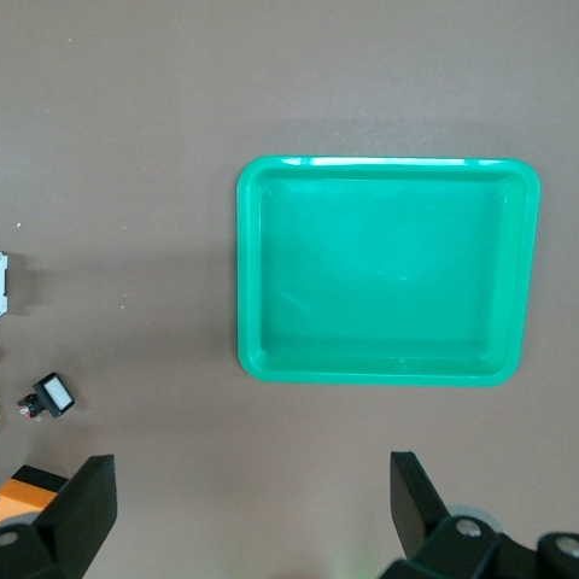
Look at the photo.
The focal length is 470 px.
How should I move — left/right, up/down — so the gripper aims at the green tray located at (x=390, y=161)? The lateral and vertical move bringing the gripper in line with the green tray located at (x=390, y=161) is 13.0 centimetres right and 16.1 centimetres up.
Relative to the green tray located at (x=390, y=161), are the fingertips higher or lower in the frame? In the frame, the fingertips appear lower than the green tray located at (x=390, y=161).
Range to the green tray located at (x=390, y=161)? Seen from the camera, the green tray located at (x=390, y=161) lies at a depth of 51.0 centimetres.
